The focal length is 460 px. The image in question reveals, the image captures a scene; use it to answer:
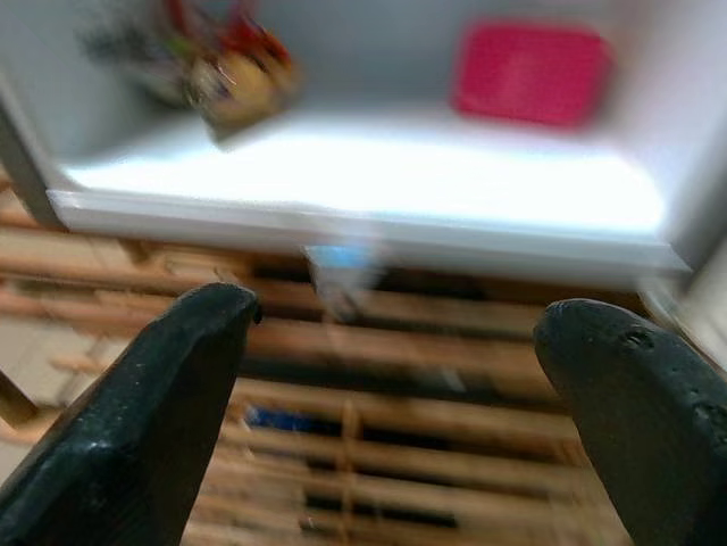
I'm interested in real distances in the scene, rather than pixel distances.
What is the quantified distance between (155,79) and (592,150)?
299mm

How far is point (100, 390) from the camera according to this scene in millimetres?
60

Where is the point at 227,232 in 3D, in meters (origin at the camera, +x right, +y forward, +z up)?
(-0.084, 0.282, 0.022)

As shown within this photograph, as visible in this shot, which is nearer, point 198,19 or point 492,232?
point 492,232

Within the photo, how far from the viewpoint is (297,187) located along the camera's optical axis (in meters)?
0.28

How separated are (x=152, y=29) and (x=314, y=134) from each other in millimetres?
139

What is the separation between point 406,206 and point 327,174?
0.06 metres

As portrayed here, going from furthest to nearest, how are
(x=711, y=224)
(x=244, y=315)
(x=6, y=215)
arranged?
(x=6, y=215) → (x=711, y=224) → (x=244, y=315)

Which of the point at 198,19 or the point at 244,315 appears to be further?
the point at 198,19

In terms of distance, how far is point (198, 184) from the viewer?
0.941 feet

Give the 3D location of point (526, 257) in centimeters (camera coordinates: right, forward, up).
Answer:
(9.4, 26.5, 0.6)

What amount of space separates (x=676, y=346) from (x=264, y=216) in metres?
0.23

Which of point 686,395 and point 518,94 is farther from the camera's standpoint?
point 518,94

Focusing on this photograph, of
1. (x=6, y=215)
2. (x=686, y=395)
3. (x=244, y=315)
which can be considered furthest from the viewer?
(x=6, y=215)

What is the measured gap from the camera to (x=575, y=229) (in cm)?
25.0

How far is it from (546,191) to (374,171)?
0.340 ft

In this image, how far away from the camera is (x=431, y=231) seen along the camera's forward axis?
0.26 metres

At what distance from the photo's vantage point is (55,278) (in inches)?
11.82

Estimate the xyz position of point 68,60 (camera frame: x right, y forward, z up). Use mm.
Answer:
(-172, 266, 120)

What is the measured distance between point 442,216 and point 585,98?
149mm

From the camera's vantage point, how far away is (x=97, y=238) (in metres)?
0.30

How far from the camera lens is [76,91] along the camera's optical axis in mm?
273

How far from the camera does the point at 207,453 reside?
0.259ft
